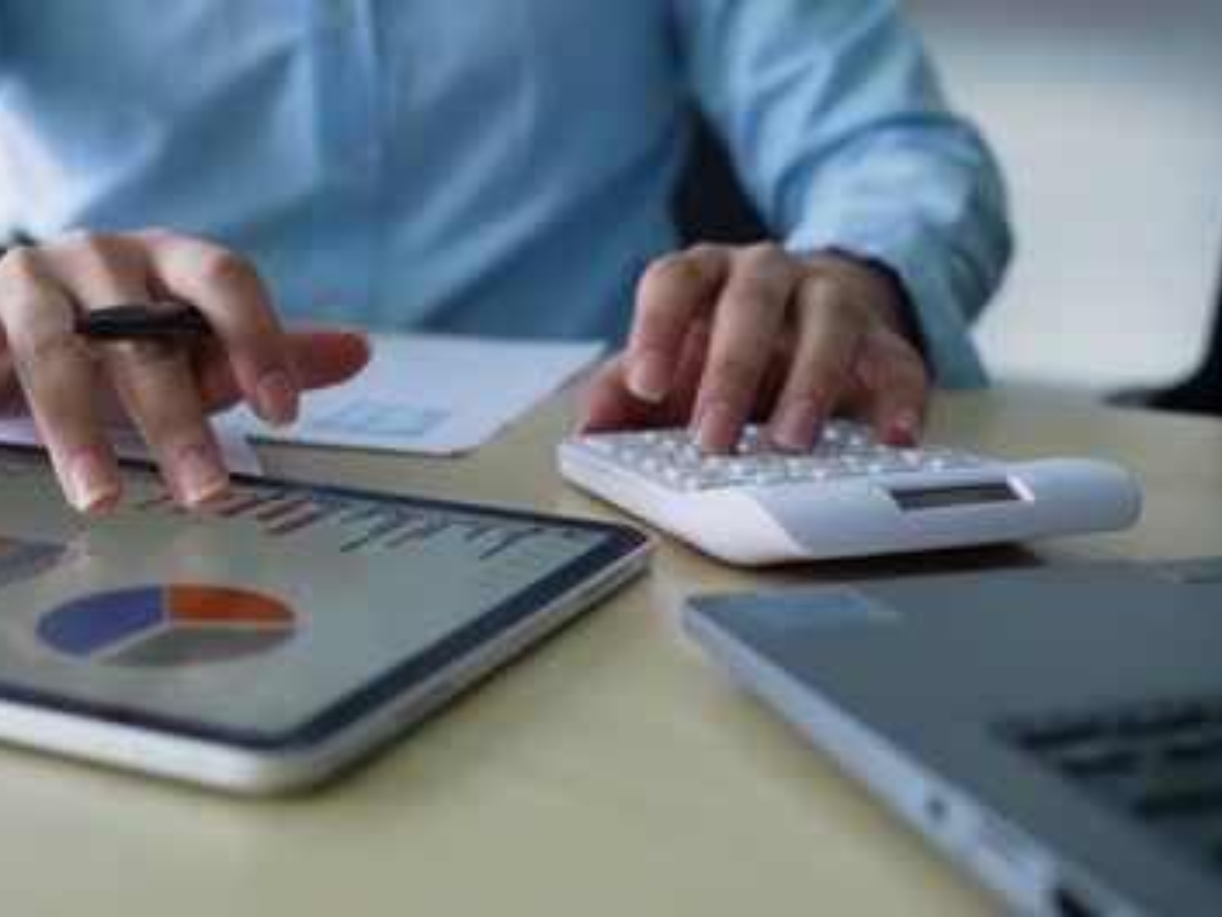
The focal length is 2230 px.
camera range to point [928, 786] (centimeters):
45
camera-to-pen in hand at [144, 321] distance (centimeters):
65
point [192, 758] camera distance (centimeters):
48
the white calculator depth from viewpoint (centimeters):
60
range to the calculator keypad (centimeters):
65
